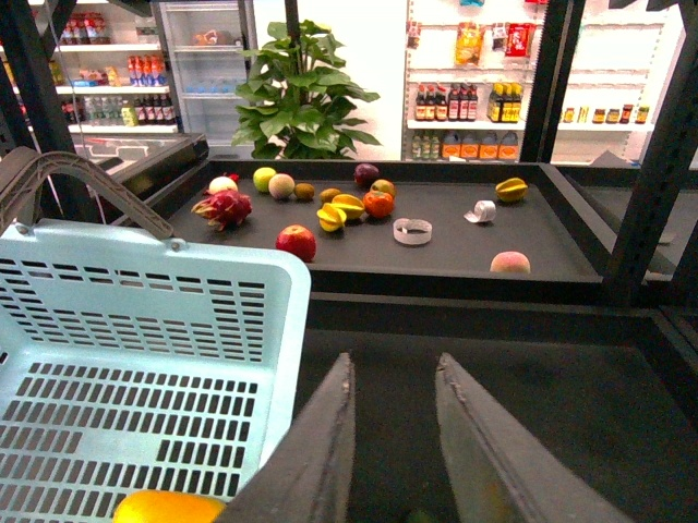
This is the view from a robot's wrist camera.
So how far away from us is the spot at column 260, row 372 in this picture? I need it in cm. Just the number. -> 52.4
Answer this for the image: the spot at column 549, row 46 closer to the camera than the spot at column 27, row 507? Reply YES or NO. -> NO
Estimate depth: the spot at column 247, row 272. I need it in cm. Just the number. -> 41.5
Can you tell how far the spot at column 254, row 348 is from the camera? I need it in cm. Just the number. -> 50.1
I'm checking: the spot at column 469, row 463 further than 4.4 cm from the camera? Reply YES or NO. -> YES
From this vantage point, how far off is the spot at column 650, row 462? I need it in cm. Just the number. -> 55.7
